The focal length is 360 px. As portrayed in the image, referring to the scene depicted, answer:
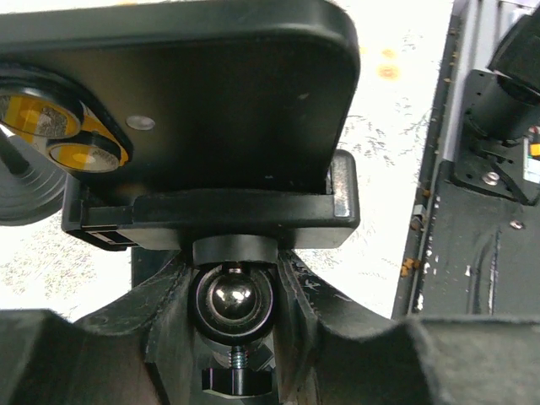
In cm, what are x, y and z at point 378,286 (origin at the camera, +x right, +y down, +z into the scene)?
(9.7, 7.5, 33.1)

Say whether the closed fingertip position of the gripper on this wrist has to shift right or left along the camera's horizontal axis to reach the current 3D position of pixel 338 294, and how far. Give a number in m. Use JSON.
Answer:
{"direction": "right", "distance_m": 0.030}

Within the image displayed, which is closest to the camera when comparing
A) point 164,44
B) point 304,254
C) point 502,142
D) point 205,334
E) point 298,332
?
point 164,44

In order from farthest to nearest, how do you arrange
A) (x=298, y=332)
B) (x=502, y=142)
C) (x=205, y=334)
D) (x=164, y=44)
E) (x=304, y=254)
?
(x=502, y=142)
(x=304, y=254)
(x=205, y=334)
(x=298, y=332)
(x=164, y=44)

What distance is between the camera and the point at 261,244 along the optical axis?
0.104 m

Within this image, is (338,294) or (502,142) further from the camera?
(502,142)

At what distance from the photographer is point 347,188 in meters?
0.101

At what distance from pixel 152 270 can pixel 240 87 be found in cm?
28.1

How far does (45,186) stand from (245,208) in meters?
0.328

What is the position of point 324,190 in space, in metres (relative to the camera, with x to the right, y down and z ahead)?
(0.014, -0.003, 0.099)

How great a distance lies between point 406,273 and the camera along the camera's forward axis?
34.4cm

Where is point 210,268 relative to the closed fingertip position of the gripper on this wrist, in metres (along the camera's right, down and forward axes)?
(-0.005, -0.001, -0.043)

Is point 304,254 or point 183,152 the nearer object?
point 183,152

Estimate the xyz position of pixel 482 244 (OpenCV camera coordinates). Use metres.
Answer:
(0.204, 0.040, 0.362)

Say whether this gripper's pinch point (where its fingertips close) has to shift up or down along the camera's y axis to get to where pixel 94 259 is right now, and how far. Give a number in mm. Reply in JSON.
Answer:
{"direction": "down", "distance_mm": 32}

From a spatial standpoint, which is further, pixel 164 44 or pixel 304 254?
pixel 304 254

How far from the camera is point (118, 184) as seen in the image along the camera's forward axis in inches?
3.70

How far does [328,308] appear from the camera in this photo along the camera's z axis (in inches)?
3.21

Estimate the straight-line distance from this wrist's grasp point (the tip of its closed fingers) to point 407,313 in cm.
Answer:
22.8

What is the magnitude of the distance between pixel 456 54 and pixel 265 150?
568mm

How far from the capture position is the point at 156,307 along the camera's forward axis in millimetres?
79

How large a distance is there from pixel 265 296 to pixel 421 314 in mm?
262

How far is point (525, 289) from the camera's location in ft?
1.108

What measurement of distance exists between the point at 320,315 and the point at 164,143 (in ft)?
0.160

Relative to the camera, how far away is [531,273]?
1.139 ft

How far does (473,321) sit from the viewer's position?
3.4 centimetres

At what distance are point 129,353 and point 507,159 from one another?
464 mm
